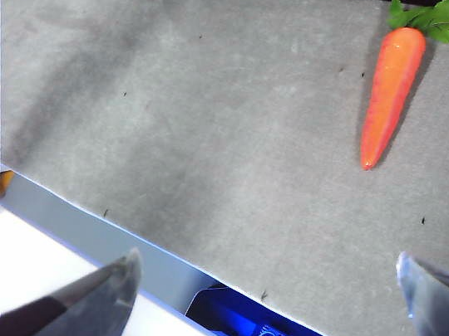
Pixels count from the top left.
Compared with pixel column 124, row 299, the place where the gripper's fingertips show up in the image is higher.
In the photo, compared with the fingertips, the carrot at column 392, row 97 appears higher.
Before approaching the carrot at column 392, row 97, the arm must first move 112 mm right and 27 mm up.
